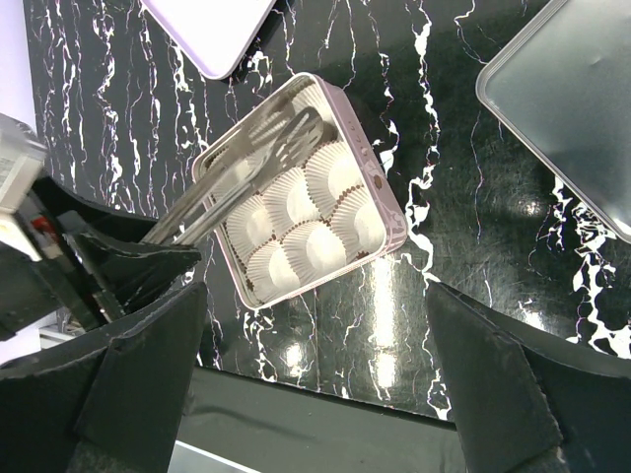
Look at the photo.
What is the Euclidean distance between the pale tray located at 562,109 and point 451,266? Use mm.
Straight line: 154 mm.
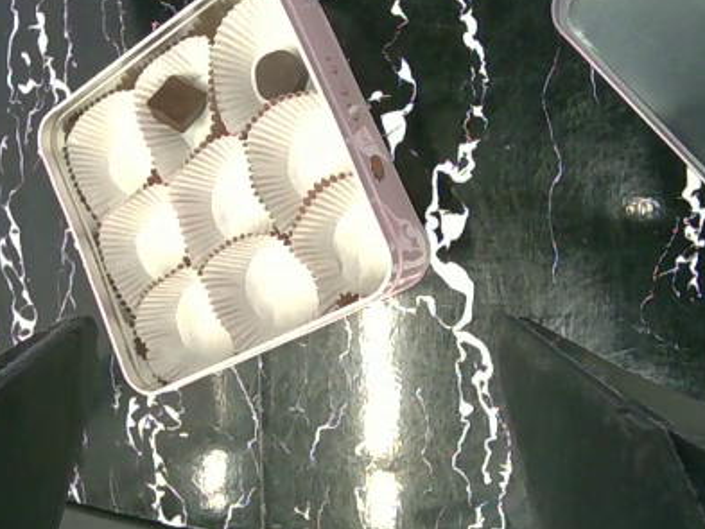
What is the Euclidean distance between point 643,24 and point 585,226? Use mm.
Straight line: 97 mm.
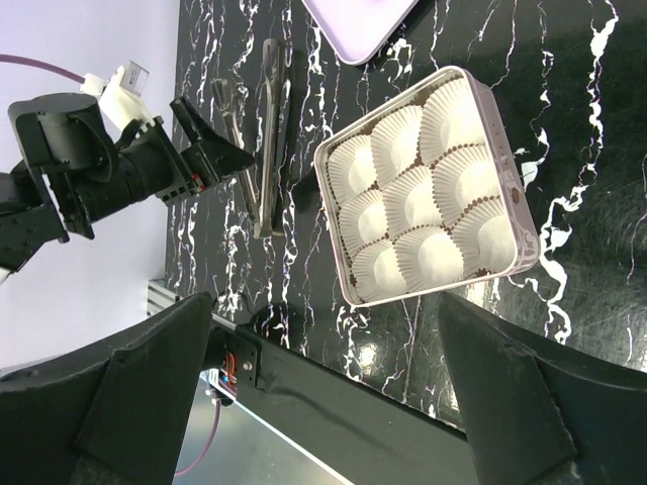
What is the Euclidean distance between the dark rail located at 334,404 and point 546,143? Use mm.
Straight line: 375 mm.
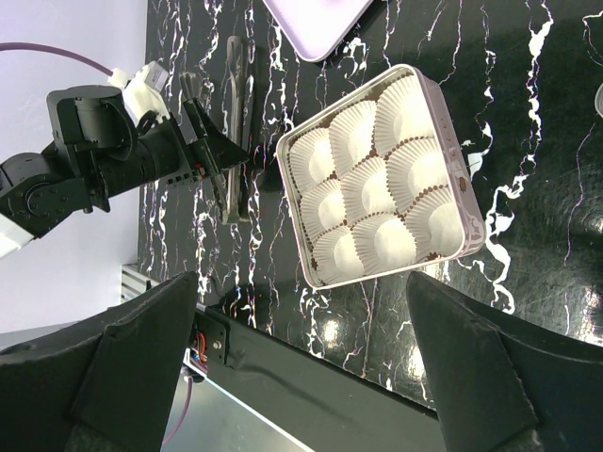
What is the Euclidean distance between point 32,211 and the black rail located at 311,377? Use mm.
Straight line: 366 mm.
